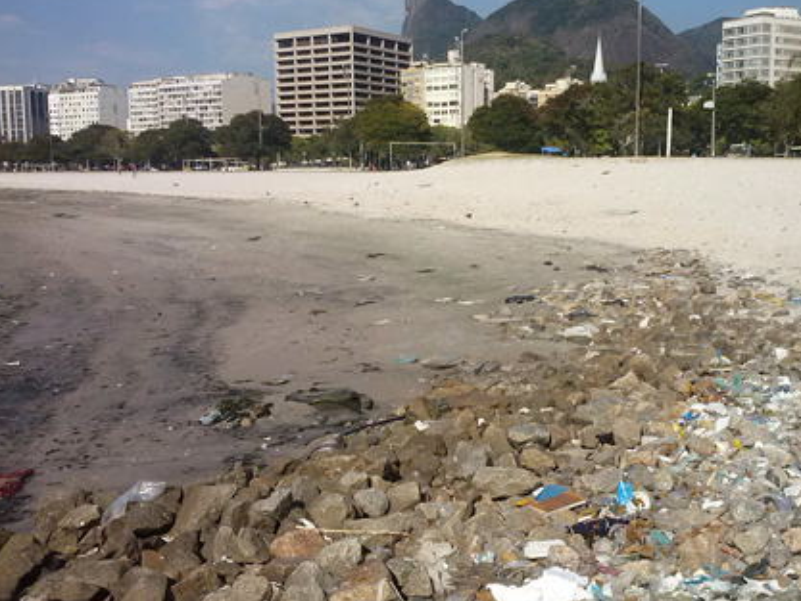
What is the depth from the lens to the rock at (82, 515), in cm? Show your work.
Opposite edges: (57, 525), (101, 510)
Actual size parallel to the image plane ≈ 23.3 cm
Apparent size = √((101 − 57)² + (525 − 510)²) = 46 px
Focal length ≈ 770 px
Distance from the camera = focal length × actual size / apparent size = 770 × 23.3 / 46 = 390.0 cm
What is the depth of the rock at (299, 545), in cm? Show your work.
Opposite edges: (270, 544), (329, 542)
Actual size parallel to the image plane ≈ 26.9 cm
Apparent size = √((329 − 270)² + (544 − 542)²) = 59 px
Distance from the camera = focal length × actual size / apparent size = 770 × 26.9 / 59 = 351.1 cm
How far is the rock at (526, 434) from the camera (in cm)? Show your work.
Opposite edges: (507, 434), (550, 435)
Actual size parallel to the image plane ≈ 26.0 cm
Apparent size = √((550 − 507)² + (435 − 434)²) = 43 px
Distance from the camera = focal length × actual size / apparent size = 770 × 26.0 / 43 = 465.6 cm
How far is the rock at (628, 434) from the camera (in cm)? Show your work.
Opposite edges: (626, 417), (626, 448)
Actual size parallel to the image plane ≈ 18.2 cm
Apparent size = 448 − 417 = 31 px
Distance from the camera = focal length × actual size / apparent size = 770 × 18.2 / 31 = 452.1 cm
